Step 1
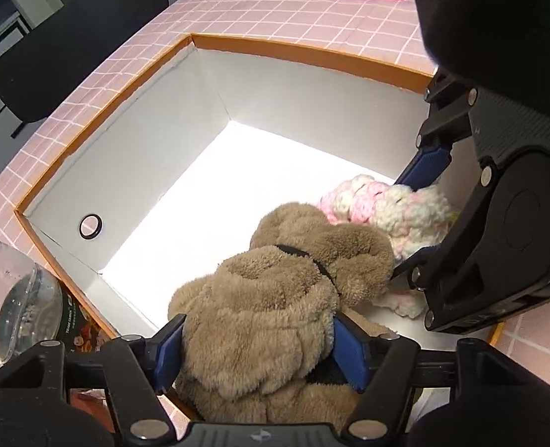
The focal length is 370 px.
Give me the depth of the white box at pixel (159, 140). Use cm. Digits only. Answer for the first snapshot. 32.2
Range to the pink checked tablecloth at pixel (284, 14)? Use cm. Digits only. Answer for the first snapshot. 51.0
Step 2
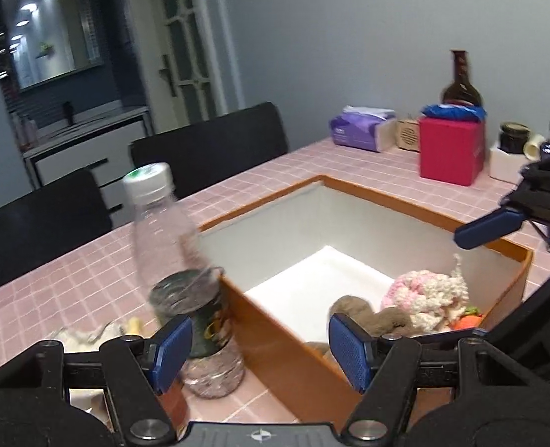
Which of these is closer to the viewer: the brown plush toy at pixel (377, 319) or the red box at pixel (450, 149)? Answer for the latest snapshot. brown plush toy
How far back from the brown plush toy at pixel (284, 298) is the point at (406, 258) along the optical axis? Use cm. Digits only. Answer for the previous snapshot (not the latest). 5.1
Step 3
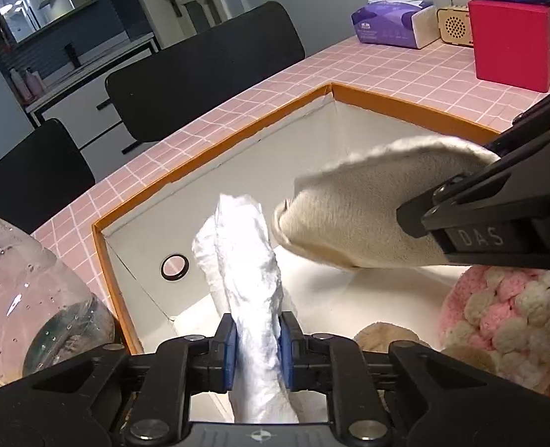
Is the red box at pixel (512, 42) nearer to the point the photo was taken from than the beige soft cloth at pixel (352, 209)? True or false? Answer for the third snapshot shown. false
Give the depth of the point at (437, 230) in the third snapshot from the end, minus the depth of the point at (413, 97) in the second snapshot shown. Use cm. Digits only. -66.2
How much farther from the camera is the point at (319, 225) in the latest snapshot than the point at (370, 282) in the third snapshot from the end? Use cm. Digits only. 3.8
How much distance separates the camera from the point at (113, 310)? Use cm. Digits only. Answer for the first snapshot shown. 28.8
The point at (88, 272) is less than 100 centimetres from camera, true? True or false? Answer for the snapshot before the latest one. true
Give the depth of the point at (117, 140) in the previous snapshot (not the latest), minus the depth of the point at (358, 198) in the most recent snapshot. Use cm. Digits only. 182.7
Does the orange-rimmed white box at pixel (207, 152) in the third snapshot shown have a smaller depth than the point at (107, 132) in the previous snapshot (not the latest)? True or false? true
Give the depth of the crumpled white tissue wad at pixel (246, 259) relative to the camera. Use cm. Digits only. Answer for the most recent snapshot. 14.6
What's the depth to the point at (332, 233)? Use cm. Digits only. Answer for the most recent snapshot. 21.5
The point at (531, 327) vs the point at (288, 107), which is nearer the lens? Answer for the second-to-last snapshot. point at (531, 327)
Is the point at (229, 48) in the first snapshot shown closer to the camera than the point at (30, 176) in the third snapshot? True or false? true
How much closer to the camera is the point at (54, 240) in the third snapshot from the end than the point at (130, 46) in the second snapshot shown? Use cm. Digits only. 166.7
